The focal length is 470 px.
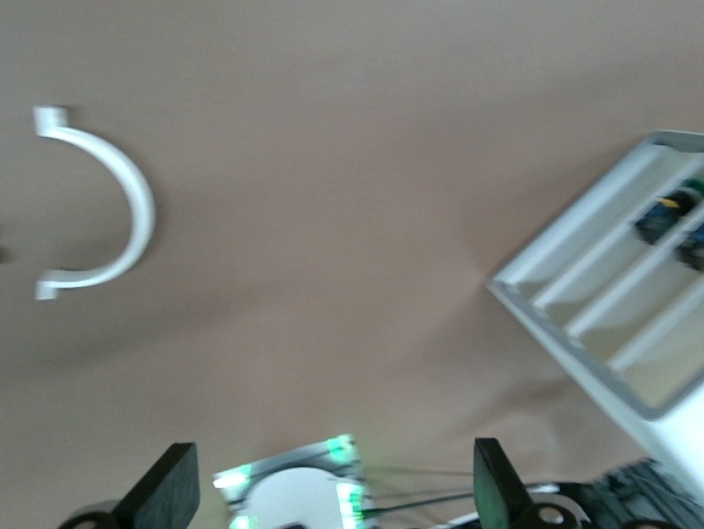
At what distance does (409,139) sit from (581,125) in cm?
21.1

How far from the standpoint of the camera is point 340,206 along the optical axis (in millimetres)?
532

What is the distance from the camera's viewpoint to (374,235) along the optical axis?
0.553 metres

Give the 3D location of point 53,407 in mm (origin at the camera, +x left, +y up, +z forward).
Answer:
(356, -171, 565)

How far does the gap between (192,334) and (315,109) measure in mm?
296

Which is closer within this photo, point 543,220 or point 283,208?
point 283,208

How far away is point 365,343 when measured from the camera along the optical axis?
0.609 metres

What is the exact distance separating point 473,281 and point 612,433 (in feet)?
1.385

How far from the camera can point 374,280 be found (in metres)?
0.576

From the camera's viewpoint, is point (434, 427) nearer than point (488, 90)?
No

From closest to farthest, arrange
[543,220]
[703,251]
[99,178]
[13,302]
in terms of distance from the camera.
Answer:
[703,251] → [99,178] → [13,302] → [543,220]

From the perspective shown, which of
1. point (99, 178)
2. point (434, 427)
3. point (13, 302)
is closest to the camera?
point (99, 178)

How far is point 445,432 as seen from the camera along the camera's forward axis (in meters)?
0.695

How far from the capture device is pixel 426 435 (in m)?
0.689

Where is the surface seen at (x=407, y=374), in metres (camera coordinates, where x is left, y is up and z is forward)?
(-0.076, -0.152, 0.640)

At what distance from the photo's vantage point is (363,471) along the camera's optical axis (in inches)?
27.30

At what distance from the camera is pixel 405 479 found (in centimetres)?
71.7

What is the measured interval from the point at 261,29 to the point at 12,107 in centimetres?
24.0

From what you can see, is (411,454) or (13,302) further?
(411,454)

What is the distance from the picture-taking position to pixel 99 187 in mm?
480

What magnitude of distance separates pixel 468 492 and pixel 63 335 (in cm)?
63.6

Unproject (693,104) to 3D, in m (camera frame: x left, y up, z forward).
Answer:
(-0.419, 0.196, 0.560)

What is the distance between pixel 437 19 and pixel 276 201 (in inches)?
9.85
